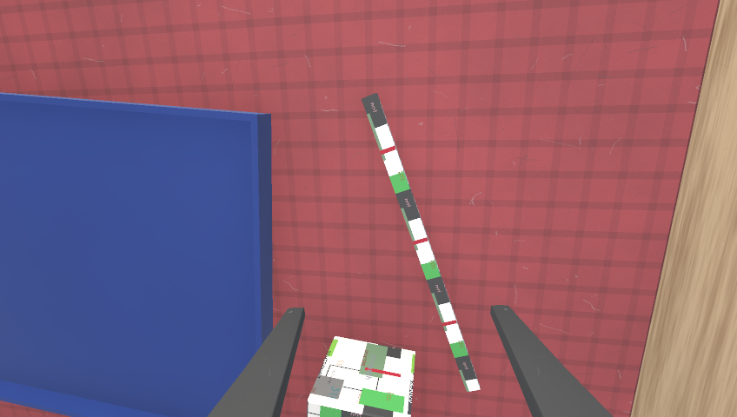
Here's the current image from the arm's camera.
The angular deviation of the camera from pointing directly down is 18°.
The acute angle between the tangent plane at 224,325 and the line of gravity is 90°.
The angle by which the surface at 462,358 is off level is 1°.
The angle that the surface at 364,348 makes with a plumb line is 0°.
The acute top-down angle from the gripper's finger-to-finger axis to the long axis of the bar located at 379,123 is 71°.
